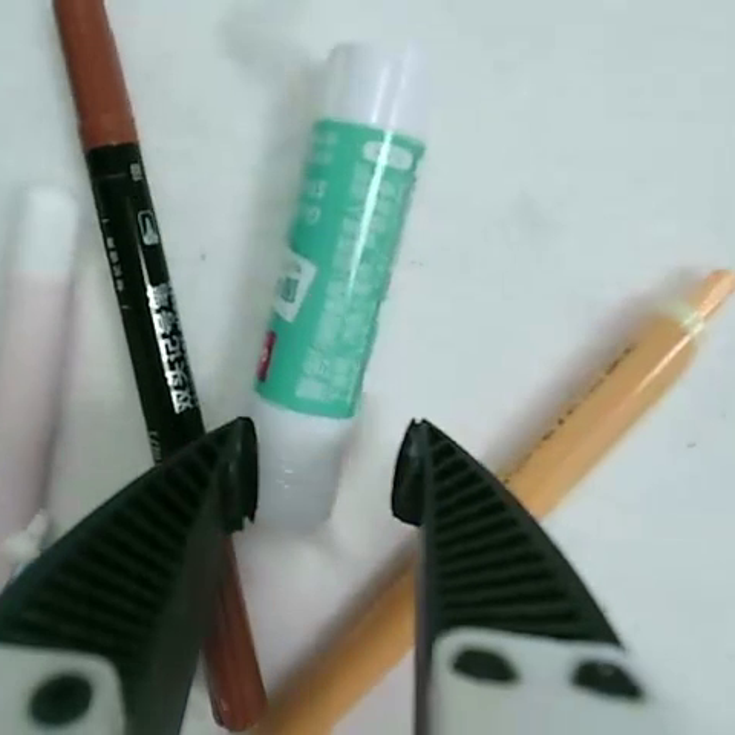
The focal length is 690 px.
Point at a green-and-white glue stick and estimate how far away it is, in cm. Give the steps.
Location: (339, 305)
Edges: (282, 531), (386, 49)
Apparent size = sqrt((386 - 282)^2 + (531 - 49)^2) = 493 px
True size ≈ 9.2 cm
Depth = focal length * true size / apparent size = 690 * 9.2 / 493 = 12.9 cm
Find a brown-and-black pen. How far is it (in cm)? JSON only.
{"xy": [138, 337], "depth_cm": 13.3}
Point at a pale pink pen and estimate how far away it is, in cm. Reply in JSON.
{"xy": [25, 385], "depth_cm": 13.4}
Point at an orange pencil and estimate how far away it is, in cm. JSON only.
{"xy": [561, 461], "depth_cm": 13.7}
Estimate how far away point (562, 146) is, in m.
0.132
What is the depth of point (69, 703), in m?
0.072
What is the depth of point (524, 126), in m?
0.132
